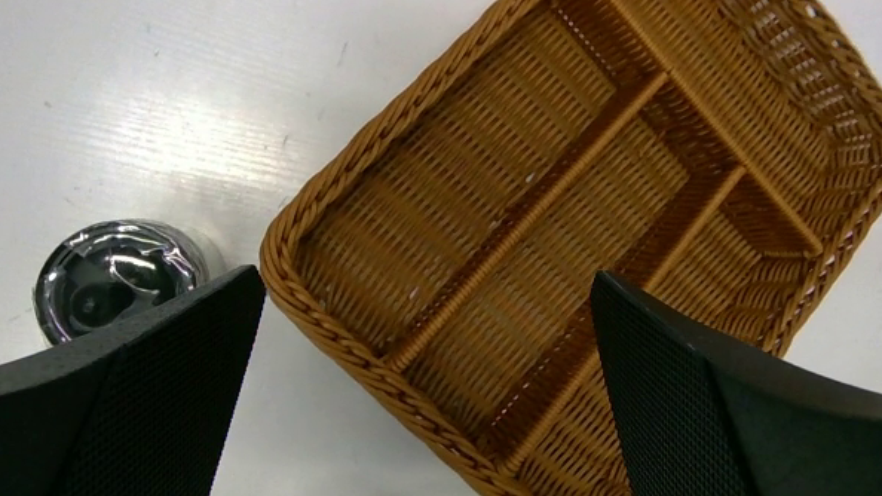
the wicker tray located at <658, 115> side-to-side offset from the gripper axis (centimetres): 15 right
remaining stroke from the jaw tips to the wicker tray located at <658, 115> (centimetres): 23
